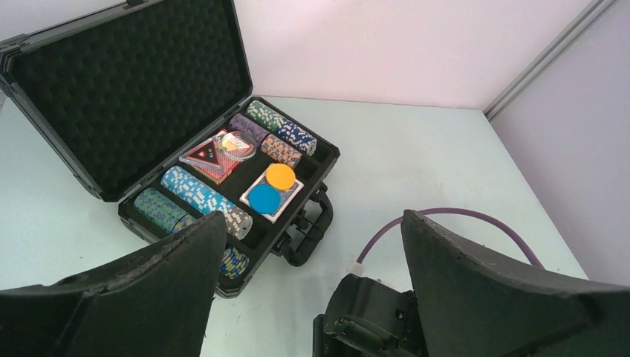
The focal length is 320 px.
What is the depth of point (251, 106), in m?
0.599
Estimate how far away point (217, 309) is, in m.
0.455
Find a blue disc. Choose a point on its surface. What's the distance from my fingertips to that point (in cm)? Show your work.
Where the fingertips would meet: pixel (313, 217), depth: about 14.9 cm
Blue disc: pixel (263, 197), depth: about 50.2 cm
Forward = object depth - fingertip depth = 50.2 - 14.9 = 35.3 cm
Right of the fingertips: about -8.2 cm
Down from the fingertips: about 1.0 cm
Straight-line distance = sqrt(forward^2 + right^2 + down^2) = sqrt(35.3^2 + (-8.2)^2 + 1.0^2) = 36.3 cm
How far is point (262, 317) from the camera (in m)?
0.467
